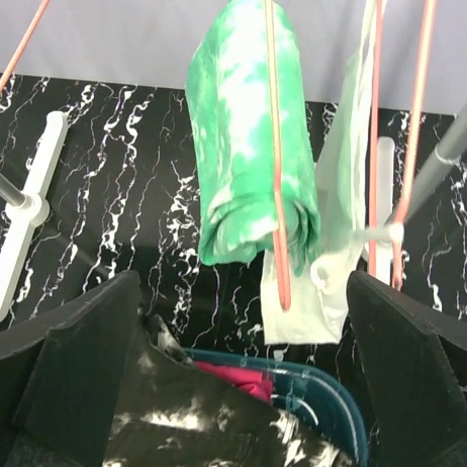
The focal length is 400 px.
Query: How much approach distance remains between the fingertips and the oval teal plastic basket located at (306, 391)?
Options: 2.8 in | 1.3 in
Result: 2.8 in
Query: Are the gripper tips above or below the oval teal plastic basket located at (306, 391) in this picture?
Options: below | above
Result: above
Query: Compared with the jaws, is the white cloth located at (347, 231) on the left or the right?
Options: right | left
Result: right
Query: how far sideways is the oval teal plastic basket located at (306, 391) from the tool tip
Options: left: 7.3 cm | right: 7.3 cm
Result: right: 7.3 cm
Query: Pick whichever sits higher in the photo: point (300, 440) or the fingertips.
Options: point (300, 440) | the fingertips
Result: the fingertips
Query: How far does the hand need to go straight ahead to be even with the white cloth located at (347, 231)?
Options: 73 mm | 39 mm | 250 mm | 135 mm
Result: 135 mm
